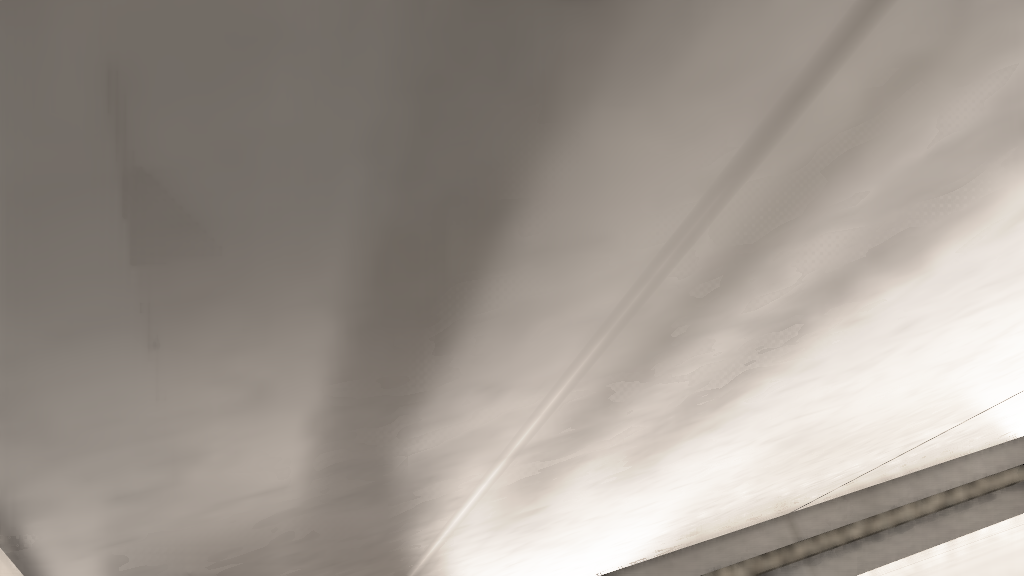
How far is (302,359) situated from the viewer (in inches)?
9.93

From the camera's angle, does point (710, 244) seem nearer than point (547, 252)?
No

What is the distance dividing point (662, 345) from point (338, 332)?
149mm

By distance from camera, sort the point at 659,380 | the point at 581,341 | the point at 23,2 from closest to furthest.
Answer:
the point at 23,2
the point at 581,341
the point at 659,380

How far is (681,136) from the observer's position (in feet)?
0.69

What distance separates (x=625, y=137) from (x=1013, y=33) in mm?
99

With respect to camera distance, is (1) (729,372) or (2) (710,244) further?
(1) (729,372)

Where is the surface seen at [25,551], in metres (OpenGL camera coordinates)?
(-0.166, -0.090, -0.320)

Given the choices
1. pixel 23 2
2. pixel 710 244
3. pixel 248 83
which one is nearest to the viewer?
pixel 23 2

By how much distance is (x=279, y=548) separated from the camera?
0.44m

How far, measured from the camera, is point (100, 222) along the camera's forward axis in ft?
0.55

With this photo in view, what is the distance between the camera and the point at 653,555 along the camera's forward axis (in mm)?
1128

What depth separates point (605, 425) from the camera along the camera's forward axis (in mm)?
439

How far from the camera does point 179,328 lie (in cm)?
21.3

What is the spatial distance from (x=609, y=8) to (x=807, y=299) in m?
0.23

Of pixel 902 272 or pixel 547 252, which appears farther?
pixel 902 272

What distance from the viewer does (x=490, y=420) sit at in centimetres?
36.6

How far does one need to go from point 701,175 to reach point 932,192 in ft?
0.36

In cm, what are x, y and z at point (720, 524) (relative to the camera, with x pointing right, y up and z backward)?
(23.5, -26.7, -106.0)

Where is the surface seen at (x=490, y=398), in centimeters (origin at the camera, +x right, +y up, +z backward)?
(-0.8, -4.0, -34.1)

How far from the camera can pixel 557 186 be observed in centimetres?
21.3

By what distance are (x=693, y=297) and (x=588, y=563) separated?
2.313 feet

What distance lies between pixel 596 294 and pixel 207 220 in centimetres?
13.4
